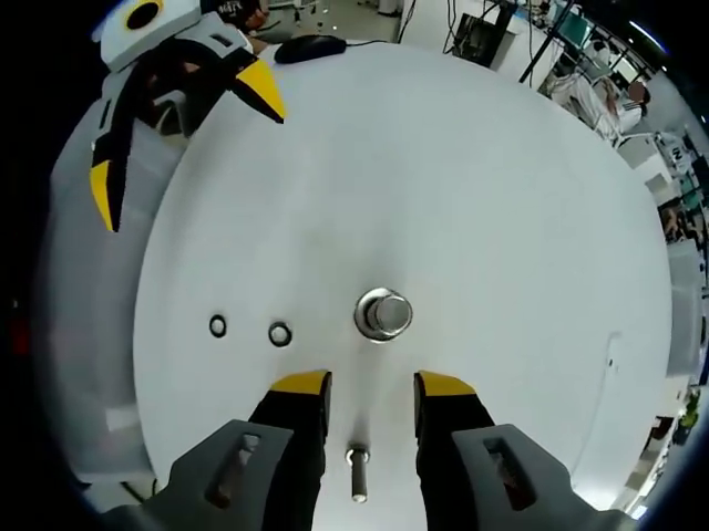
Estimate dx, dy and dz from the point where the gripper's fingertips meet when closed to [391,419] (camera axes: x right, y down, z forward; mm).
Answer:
(17, 51, 25)

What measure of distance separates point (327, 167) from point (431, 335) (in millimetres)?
163

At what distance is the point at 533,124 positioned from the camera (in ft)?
0.74

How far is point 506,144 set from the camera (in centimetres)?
21.0

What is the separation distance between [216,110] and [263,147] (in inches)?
5.25

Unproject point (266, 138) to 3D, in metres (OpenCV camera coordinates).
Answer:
(-0.099, -0.135, 0.198)

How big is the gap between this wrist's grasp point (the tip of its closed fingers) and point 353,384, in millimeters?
39

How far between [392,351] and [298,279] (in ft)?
0.28

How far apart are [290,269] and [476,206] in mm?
168

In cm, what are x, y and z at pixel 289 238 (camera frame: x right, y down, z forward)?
(-5.8, -2.5, 17.7)

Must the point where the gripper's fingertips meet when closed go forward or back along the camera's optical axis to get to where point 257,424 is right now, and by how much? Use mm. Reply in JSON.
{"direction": "back", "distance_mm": 65}

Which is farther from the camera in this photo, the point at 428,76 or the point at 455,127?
the point at 428,76

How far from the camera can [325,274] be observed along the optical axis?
17.2 centimetres

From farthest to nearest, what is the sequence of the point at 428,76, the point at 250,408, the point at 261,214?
the point at 428,76 → the point at 261,214 → the point at 250,408

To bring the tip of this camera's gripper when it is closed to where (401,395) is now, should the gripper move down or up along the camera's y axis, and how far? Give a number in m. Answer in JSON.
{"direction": "down", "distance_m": 0.031}

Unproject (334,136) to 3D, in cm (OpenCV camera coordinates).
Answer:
(-2.8, -12.9, 19.9)

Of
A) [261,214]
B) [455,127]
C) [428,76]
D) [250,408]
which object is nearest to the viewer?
[250,408]

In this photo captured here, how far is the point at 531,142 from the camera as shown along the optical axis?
0.22 m

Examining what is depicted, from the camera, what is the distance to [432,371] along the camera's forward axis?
160mm

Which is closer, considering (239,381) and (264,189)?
(239,381)

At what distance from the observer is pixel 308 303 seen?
0.548 ft

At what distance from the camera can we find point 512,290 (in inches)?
6.88

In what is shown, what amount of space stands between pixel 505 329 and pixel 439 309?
6.6 cm

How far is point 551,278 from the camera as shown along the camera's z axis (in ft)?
0.59

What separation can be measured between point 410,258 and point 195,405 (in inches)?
9.02

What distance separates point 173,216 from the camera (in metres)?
0.18
